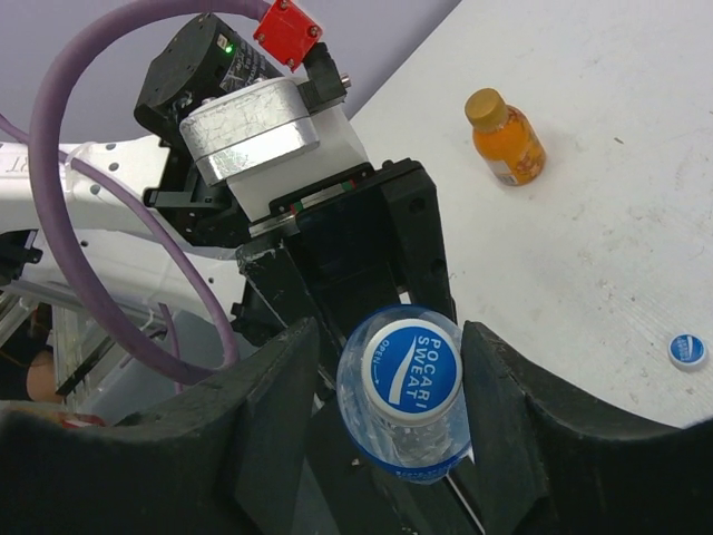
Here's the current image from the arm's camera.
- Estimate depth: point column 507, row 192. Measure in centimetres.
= 57.2
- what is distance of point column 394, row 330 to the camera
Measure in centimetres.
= 14.0
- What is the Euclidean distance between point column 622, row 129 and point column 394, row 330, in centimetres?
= 49.8
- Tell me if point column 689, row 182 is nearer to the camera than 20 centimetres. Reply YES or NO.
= NO
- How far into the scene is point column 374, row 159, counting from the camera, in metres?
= 0.736
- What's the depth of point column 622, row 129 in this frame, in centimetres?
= 51.1
